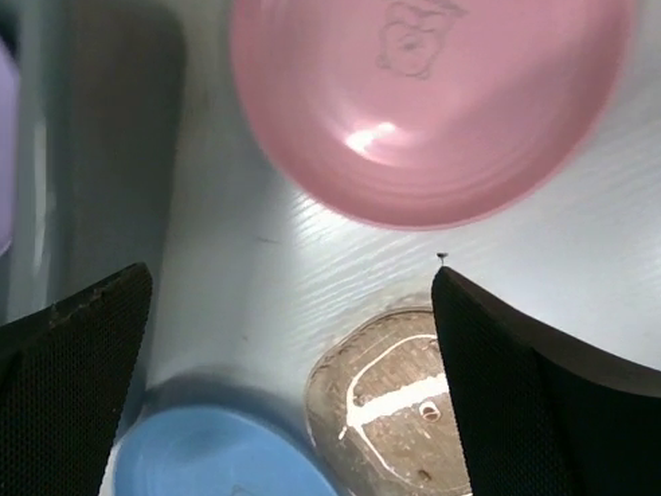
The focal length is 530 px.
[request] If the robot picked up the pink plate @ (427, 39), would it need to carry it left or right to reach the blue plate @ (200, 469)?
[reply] left
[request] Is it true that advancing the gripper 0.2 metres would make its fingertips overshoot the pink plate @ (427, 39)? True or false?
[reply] True
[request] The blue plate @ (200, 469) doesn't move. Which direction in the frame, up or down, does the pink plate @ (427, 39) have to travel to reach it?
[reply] down
